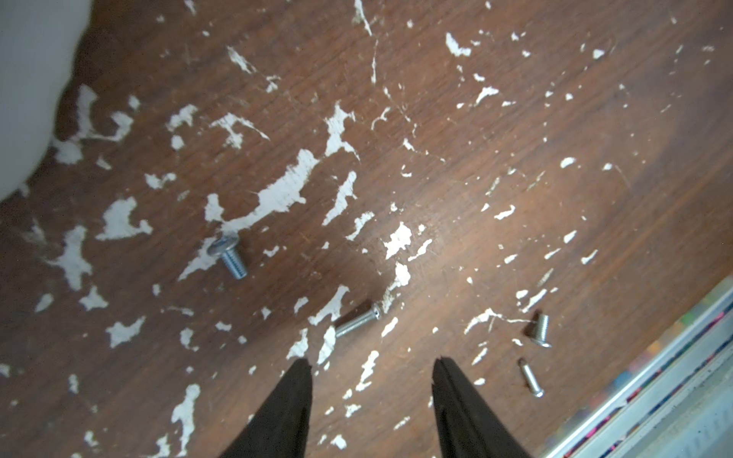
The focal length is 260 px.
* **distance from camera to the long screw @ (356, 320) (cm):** 11.5
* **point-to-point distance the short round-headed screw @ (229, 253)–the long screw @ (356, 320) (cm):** 5.8
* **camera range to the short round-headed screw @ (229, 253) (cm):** 9.6
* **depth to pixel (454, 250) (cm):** 12.4
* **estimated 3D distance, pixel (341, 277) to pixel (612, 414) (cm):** 22.5
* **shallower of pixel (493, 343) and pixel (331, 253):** pixel (331, 253)
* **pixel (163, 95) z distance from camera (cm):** 8.6
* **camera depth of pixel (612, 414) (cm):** 18.4
